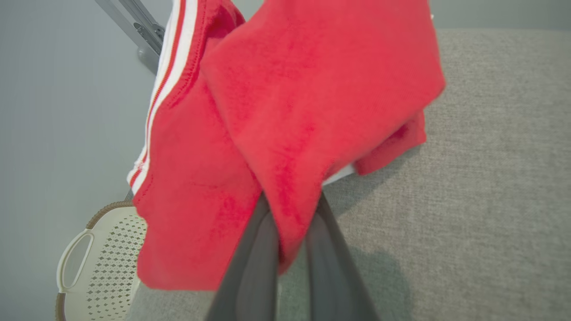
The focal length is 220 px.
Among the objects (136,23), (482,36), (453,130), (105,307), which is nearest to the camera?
(453,130)

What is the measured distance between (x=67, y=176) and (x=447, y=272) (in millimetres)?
580

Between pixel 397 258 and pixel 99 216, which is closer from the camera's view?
pixel 397 258

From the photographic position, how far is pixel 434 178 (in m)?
0.119

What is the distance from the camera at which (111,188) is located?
1.567 feet

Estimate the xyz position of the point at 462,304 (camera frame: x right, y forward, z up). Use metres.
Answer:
(0.076, 0.090, -0.066)

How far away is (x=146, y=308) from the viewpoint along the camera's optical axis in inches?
5.40

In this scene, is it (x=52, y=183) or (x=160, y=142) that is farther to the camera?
(x=52, y=183)

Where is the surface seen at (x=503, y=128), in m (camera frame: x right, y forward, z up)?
(0.126, 0.123, 0.014)

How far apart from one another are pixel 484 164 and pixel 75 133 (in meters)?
0.594

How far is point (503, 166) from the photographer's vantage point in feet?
0.369

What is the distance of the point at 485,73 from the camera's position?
0.480ft

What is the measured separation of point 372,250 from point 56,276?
23.23 inches

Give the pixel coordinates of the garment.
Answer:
(290,111)

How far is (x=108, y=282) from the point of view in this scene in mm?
445

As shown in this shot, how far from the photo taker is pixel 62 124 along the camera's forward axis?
384mm

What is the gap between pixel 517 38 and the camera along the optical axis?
6.13 inches
